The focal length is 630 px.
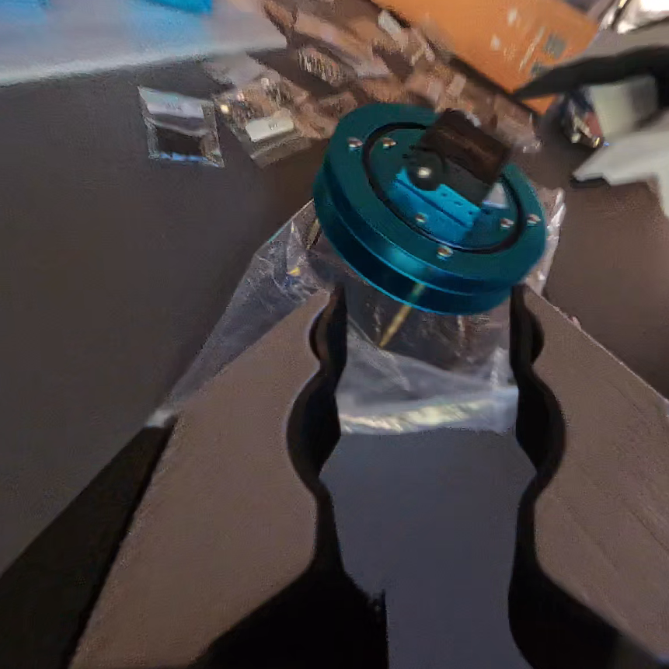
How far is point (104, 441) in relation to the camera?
10.43 inches

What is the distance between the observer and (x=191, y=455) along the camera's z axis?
3.56 inches

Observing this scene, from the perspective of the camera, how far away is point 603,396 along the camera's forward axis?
92 mm

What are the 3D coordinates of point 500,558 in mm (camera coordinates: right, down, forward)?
(79, 106, 283)

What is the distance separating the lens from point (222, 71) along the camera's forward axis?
43.0cm

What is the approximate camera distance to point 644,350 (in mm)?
406

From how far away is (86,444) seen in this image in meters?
0.262

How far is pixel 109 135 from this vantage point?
36.3 centimetres

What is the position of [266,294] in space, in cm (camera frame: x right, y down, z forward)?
(-3.1, -2.0, 33.1)

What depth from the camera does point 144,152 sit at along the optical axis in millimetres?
364

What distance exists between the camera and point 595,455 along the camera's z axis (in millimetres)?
82
